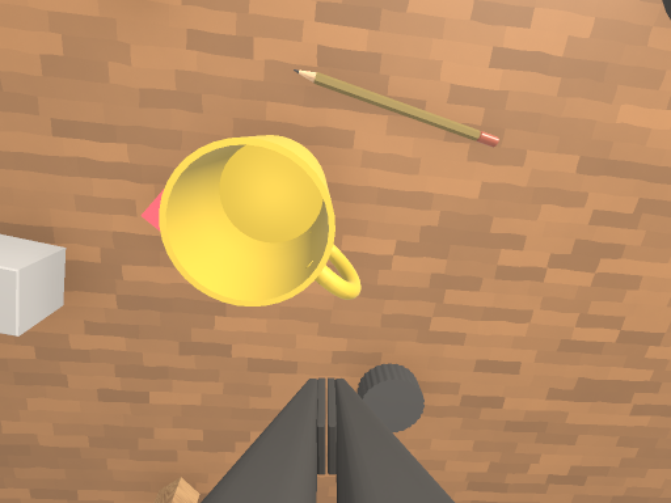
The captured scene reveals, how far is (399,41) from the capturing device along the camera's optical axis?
243 millimetres

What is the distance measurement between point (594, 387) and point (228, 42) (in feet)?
1.34

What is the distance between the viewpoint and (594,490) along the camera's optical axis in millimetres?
378

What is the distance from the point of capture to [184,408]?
320mm

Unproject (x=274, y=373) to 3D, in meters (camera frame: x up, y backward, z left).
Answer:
(-0.103, -0.315, 0.051)

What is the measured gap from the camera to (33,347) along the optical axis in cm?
29.5

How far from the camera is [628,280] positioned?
1.005 ft

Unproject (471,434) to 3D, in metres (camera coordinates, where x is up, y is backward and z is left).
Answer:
(-0.170, -0.347, -0.126)

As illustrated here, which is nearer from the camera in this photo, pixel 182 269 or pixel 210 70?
pixel 182 269

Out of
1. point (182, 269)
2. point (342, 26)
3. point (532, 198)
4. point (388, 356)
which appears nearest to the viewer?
point (182, 269)

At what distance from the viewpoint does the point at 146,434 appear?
32.6 cm

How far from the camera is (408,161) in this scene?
0.27 m

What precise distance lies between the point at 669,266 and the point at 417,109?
0.814ft

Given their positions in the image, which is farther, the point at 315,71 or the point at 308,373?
the point at 308,373

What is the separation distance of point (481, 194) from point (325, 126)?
0.410 ft

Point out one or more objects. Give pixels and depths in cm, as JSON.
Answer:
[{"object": "cap", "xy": [392, 396], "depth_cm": 30.2}, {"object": "mug", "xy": [253, 223], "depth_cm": 27.0}, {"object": "block", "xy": [29, 283], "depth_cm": 24.0}, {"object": "pencil", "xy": [399, 108], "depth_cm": 24.9}]

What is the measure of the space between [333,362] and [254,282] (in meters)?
0.14

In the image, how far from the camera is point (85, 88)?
0.24 meters
